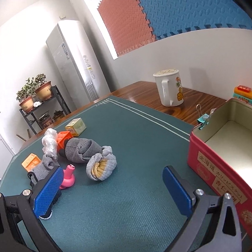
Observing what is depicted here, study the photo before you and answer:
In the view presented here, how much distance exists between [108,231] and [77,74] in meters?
1.370

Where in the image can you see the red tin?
[218, 166]

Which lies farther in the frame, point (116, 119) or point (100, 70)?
point (100, 70)

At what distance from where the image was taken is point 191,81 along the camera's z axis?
39.9 cm

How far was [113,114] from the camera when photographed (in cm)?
43.3

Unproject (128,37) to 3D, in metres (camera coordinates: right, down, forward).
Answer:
(0.037, -0.598, 0.641)

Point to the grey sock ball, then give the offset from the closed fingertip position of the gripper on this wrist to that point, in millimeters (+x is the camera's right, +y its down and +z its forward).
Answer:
(100, 164), offset (-31, 25, 70)

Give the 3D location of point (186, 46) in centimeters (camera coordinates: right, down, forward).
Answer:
(22.7, -28.6, 31.8)

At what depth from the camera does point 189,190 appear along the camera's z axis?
0.067m

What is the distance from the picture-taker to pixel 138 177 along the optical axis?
0.180m

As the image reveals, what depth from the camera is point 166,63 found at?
47.9cm

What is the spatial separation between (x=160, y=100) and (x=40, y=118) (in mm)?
1610

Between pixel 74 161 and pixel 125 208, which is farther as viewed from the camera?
pixel 74 161

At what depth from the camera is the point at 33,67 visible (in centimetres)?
125.3

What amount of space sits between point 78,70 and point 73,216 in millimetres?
1309

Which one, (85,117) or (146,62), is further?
(146,62)

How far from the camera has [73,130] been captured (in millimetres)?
374

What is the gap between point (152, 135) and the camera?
26.0 cm

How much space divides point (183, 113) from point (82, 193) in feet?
0.992
